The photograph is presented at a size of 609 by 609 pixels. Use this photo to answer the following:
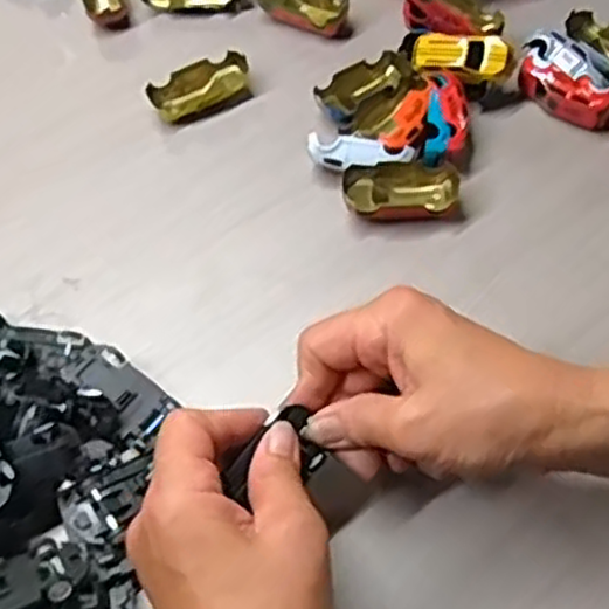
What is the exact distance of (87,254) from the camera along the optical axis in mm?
482

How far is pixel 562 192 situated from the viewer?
18.76 inches

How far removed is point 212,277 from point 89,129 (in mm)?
142

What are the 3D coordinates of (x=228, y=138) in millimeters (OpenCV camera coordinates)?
(-46, -104, 520)

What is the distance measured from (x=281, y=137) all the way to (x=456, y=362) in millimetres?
246

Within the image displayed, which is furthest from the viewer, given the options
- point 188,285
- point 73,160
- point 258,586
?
point 73,160

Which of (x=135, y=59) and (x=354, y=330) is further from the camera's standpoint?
(x=135, y=59)

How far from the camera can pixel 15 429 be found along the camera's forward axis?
1.283 ft

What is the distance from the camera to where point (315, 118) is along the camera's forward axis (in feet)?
1.694

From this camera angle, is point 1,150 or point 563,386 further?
point 1,150

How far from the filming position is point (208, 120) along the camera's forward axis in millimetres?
527

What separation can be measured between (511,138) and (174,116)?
0.688 ft

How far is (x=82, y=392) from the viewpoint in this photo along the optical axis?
0.411 metres

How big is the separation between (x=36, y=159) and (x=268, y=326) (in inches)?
7.52

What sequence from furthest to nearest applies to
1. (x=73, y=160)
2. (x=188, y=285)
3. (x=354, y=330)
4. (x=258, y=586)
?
(x=73, y=160) → (x=188, y=285) → (x=354, y=330) → (x=258, y=586)

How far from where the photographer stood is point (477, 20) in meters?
0.526

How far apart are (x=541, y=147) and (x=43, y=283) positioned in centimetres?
29.8

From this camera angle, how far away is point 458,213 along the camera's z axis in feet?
1.545

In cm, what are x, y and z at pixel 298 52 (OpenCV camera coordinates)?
(-0.3, -17.0, 55.2)

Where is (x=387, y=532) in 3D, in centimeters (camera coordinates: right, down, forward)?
(3.8, 10.1, 38.1)

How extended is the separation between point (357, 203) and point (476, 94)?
115 mm

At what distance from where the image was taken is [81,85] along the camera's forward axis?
1.822ft
